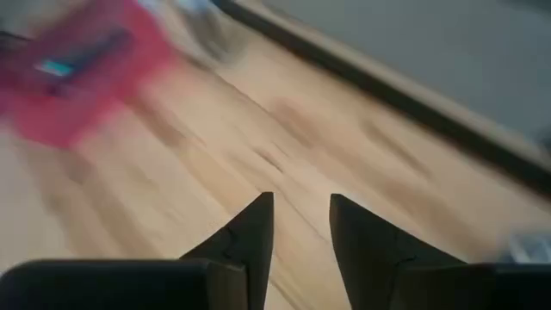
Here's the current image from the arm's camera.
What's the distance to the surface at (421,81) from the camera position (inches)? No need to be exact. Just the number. 13
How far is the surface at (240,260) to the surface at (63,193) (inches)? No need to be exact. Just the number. 16
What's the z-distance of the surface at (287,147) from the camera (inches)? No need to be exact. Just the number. 13
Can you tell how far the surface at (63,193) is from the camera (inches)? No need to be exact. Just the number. 14
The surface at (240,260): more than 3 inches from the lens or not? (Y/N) N
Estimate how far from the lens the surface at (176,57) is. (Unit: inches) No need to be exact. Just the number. 16
